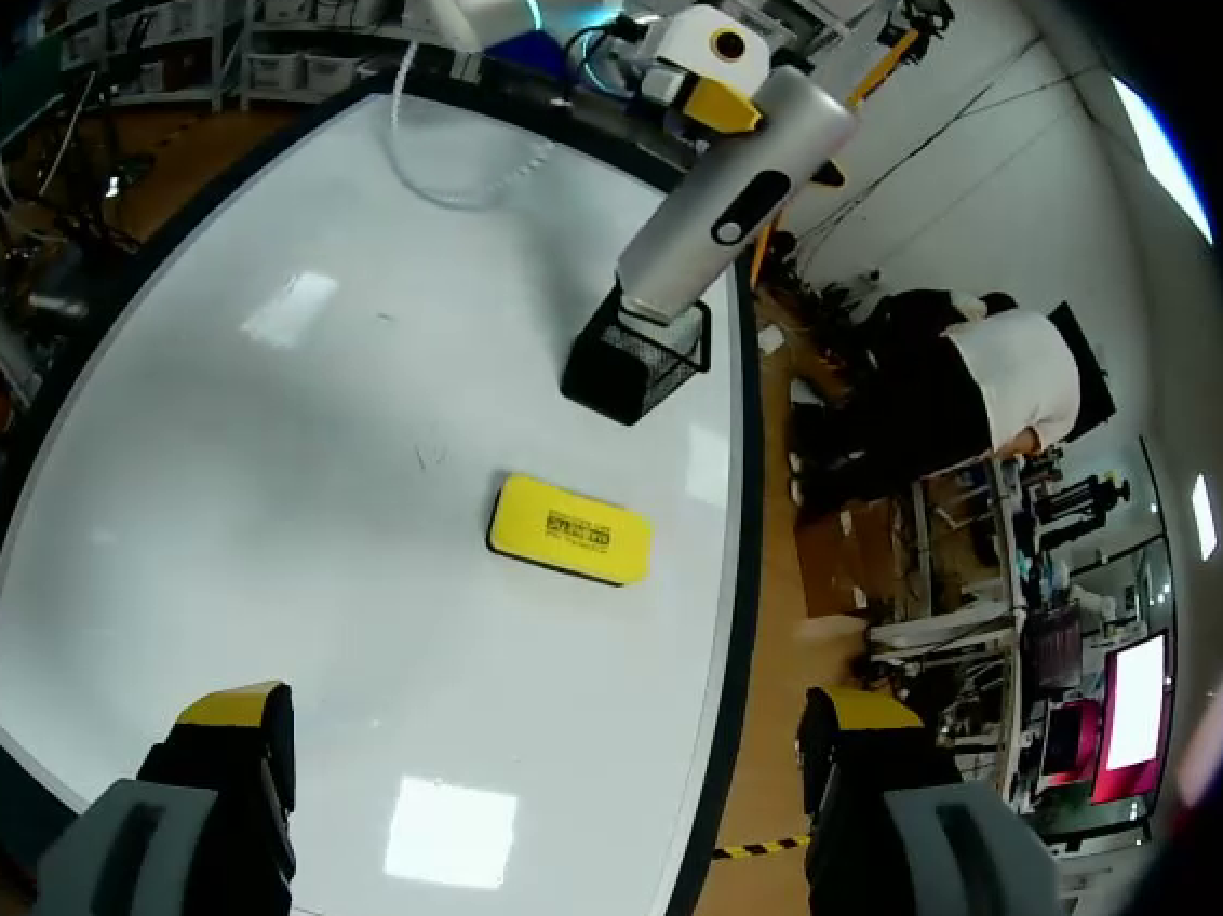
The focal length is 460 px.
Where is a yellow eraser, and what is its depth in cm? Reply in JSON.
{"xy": [565, 530], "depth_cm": 29.8}
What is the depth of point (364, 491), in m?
0.281
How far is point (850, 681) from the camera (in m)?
1.443
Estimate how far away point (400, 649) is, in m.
0.259
